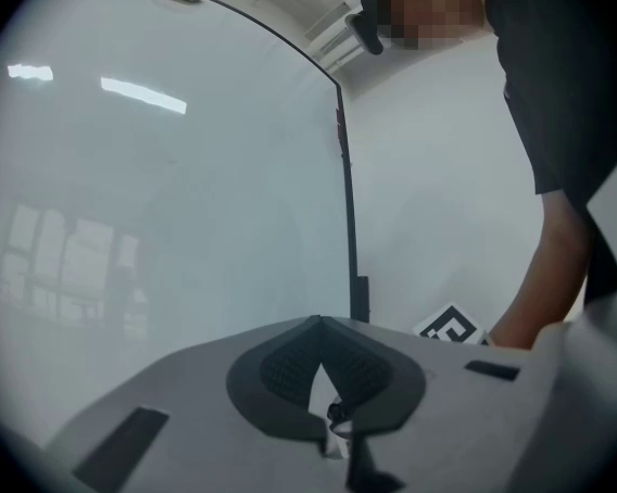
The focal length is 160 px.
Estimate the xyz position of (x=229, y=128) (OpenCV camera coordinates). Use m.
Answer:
(-0.099, -0.142, 0.163)

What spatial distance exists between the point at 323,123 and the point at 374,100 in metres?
1.17

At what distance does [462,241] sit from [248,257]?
2.580 feet

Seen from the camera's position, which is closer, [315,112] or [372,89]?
[315,112]

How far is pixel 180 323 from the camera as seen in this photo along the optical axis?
118 mm

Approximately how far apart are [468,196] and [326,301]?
0.79 m

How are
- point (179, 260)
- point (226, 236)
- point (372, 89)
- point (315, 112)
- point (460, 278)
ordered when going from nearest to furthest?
point (179, 260)
point (226, 236)
point (315, 112)
point (460, 278)
point (372, 89)

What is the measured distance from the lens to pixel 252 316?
16.3cm

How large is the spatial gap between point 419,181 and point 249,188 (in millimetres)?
837

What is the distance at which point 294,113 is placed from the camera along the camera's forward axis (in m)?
0.24

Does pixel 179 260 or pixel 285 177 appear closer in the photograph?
pixel 179 260

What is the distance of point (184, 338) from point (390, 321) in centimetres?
80.1

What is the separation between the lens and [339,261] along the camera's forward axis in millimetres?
257

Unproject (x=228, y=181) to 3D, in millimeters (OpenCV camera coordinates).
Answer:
(-87, -69, 161)

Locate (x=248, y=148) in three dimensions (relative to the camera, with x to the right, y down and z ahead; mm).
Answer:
(-77, -121, 179)

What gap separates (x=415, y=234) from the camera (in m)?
0.67

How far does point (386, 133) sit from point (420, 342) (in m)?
1.17

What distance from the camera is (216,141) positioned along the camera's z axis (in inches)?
6.01

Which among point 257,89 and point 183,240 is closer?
point 183,240

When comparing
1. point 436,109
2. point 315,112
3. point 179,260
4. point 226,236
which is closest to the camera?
point 179,260

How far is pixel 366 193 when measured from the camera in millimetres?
881

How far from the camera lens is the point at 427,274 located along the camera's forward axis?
609 mm

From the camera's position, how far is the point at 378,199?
2.710 feet
